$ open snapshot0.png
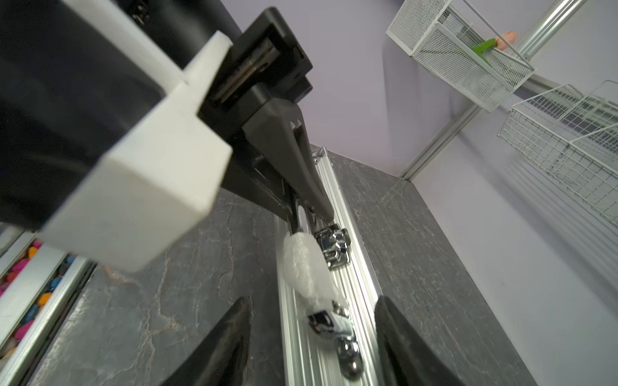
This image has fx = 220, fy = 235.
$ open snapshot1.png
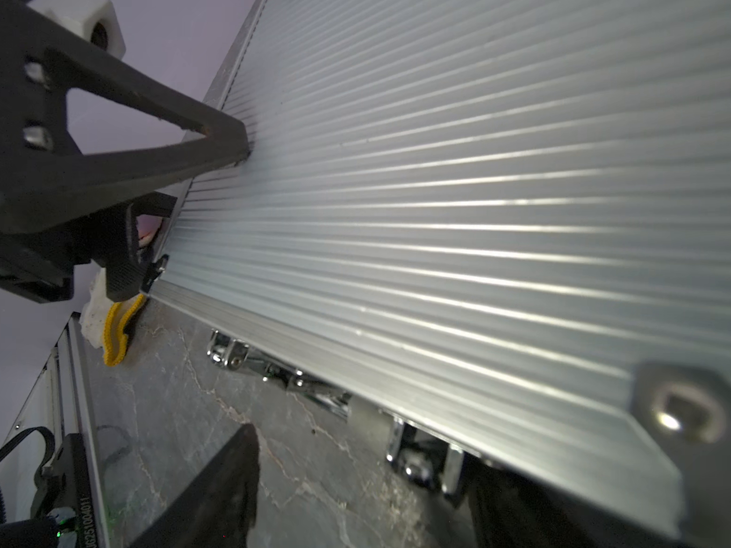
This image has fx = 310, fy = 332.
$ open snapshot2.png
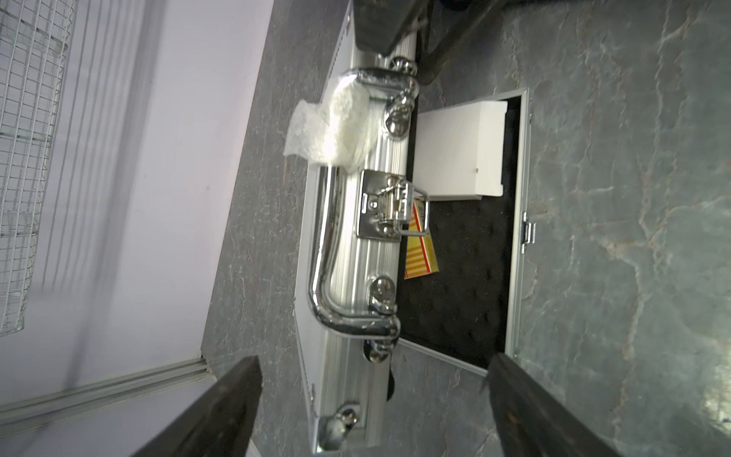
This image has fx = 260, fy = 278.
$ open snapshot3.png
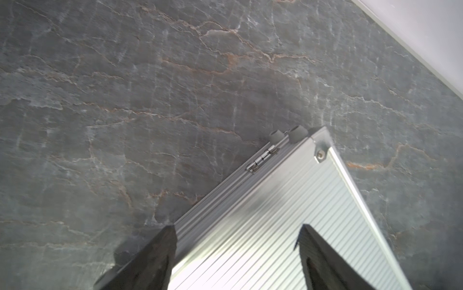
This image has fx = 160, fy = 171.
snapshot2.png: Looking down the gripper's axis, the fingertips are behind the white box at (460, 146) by 13.5 cm.
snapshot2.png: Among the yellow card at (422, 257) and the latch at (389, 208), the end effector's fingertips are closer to the latch.
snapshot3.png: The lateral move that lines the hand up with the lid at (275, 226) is 3.0 cm to the right.
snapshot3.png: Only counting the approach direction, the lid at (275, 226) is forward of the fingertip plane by 1.8 cm.
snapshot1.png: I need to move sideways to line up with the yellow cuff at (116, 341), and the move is 22.7 cm to the left.
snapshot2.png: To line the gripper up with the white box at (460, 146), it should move 6.9 cm to the right and 5.1 cm up.
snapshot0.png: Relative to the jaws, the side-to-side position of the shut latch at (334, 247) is 1.4 cm to the right.
